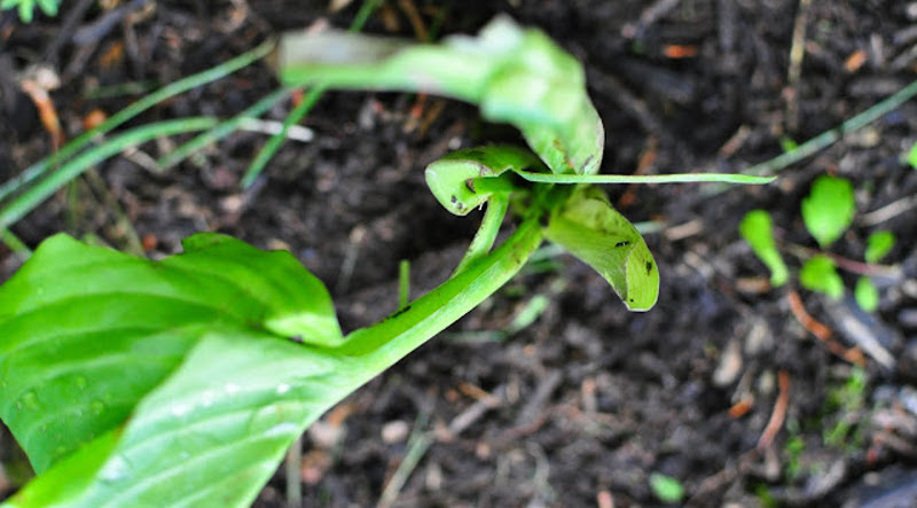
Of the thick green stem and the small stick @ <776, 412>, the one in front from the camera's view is the thick green stem.
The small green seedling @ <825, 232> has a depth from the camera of 35 centimeters.
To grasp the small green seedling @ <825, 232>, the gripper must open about 4 centimeters.
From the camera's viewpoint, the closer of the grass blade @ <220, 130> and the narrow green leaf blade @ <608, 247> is the narrow green leaf blade.
